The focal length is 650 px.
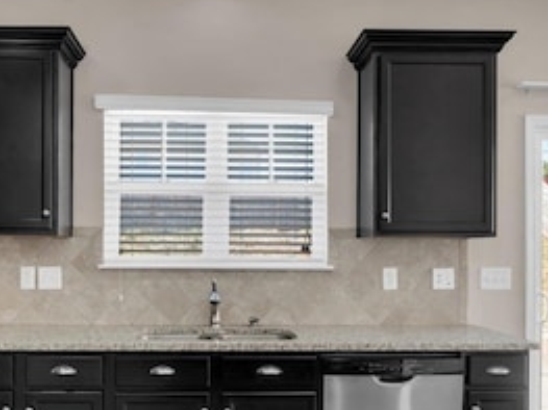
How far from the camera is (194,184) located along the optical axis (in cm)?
365

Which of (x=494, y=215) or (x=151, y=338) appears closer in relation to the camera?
(x=151, y=338)

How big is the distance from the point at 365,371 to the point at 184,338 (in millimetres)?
870

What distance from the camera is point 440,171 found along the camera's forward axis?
3440mm

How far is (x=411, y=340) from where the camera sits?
10.1ft

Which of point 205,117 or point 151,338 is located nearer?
point 151,338

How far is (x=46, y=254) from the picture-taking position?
11.5 ft

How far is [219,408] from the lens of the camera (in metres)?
2.90

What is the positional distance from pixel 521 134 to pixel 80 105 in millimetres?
2500

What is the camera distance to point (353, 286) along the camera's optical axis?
370 centimetres

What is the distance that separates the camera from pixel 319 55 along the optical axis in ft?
12.4

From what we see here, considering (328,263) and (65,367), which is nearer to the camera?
(65,367)

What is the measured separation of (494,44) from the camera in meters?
3.43

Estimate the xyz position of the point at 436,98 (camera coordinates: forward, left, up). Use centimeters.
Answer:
(345, -81, 53)

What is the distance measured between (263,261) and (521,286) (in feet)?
4.87

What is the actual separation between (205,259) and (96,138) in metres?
0.91

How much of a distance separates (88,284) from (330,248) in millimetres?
1367

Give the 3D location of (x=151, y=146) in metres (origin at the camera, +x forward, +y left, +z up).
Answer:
(3.66, 0.70, 0.32)

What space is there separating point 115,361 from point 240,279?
98 cm

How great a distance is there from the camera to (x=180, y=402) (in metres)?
2.88

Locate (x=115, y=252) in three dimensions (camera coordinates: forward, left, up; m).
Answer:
(3.56, 0.89, -0.27)
